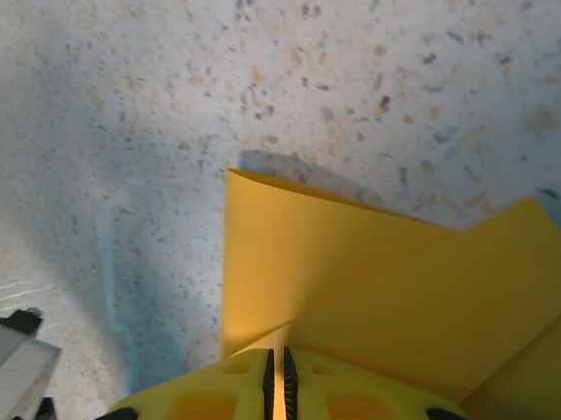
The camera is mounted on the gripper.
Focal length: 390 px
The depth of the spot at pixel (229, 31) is 102 mm.
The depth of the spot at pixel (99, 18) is 153 mm.
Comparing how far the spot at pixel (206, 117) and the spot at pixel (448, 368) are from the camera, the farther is the spot at pixel (206, 117).
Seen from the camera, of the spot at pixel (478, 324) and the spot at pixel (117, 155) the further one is the spot at pixel (117, 155).
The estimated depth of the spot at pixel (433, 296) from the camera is 67 mm.
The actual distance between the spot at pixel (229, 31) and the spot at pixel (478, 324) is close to 89 mm.
